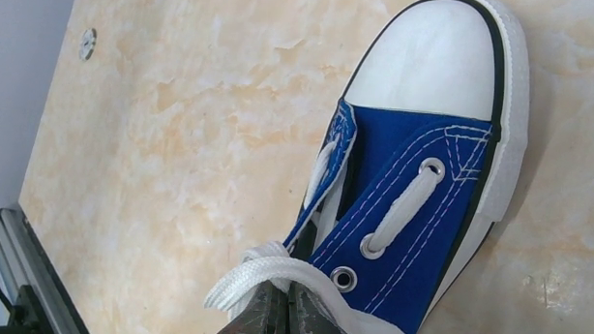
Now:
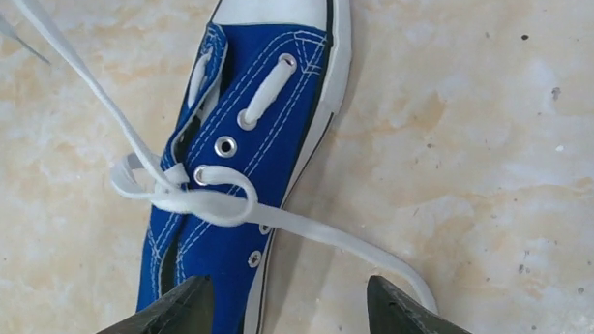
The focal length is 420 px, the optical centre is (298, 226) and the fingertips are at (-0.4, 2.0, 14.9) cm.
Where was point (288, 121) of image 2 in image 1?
[429, 245]
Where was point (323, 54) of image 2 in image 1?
[485, 153]
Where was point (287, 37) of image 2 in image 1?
[435, 135]
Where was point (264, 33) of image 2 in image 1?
[405, 125]
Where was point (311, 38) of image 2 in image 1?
[468, 134]
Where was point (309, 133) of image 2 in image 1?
[458, 252]
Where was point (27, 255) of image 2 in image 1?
[162, 309]
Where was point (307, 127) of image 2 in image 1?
[455, 247]
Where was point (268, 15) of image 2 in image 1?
[412, 100]
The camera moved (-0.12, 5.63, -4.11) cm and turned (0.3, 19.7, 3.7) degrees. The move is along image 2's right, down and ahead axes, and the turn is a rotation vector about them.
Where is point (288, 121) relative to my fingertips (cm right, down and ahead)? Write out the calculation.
Same point in image 1: (429, 245)
Lens distortion: small
With the camera's turn undone = (429, 245) rotated by (-0.3, -19.7, -3.7) degrees = (282, 243)
Parallax in y = 243 - 121 = 122 px
Pixels from centre = 243 - 226 = 17 px
Depth = (focal length · move down - pixels from centre · move ahead) / parallax = (420 · 5.63 - 17 · (-4.11)) / 122 = (2364.6 - (-69.87)) / 122 = 2434.47 / 122 = 20.0 cm
Right of the camera = (x - centre x) · depth / focal length = (288 - 298) · 20.0 / 420 = -0.5 cm
Down from the camera = (y - centre y) · depth / focal length = (121 - 226) · 20.0 / 420 = -5.0 cm
From the fingertips = (right, down, depth) - fingertips = (-0.5, -5.0, 20.0) - (-0.4, 2.0, 14.9) = (-0.1, -7.0, 5.1) cm
Would the fingertips close on that exact spot? no
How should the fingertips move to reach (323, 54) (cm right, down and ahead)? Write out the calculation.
Same point in image 1: (485, 153)
Lens distortion: small
With the camera's turn undone = (485, 153) rotated by (-0.3, -19.7, -3.7) degrees = (325, 155)
Parallax in y = 155 - 54 = 101 px
Pixels from centre = 155 - 226 = -71 px
Depth = (focal length · move down - pixels from centre · move ahead) / parallax = (420 · 5.63 - (-71) · (-4.11)) / 101 = (2364.6 - 291.81) / 101 = 2072.79 / 101 = 20.5 cm
Right of the camera = (x - centre x) · depth / focal length = (323 - 298) · 20.5 / 420 = 1.2 cm
Down from the camera = (y - centre y) · depth / focal length = (54 - 226) · 20.5 / 420 = -8.4 cm
From the fingertips = (right, down, depth) - fingertips = (1.2, -8.4, 20.5) - (-0.4, 2.0, 14.9) = (1.6, -10.4, 5.6) cm
Would the fingertips close on that exact spot? no
